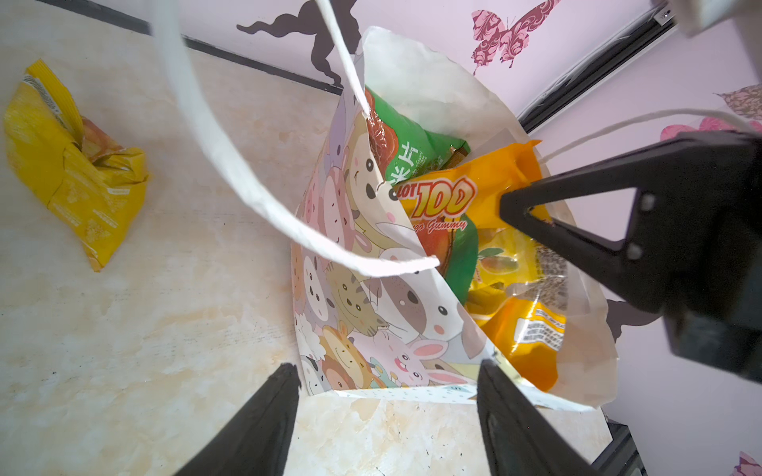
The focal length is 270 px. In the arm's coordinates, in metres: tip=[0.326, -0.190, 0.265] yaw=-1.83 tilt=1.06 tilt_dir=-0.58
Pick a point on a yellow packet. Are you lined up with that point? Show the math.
Yellow packet: at (70, 165)
Where the gripper would land if lowered straight down: (264, 384)
Gap right in the image ≈ -0.187 m
Gap up in the image ≈ 0.143 m
Image right, in the arm's axes = (cos(yaw), sin(yaw)) = (cos(-1.83), sin(-1.83)) = (-0.256, -0.967)
Image up, in the arm's axes = (-sin(yaw), cos(yaw)) = (0.967, -0.256)
Move = gap right × image right + gap up × image up = -0.187 × (-0.256, -0.967) + 0.143 × (0.967, -0.256) = (0.186, 0.144) m
New position = tip + move = (0.326, -0.190) + (0.186, 0.144) = (0.512, -0.046) m
Length of the move = √(0.186² + 0.144²) = 0.235 m
Lined up (within 0.02 m)? 0.235 ≥ 0.02, so no
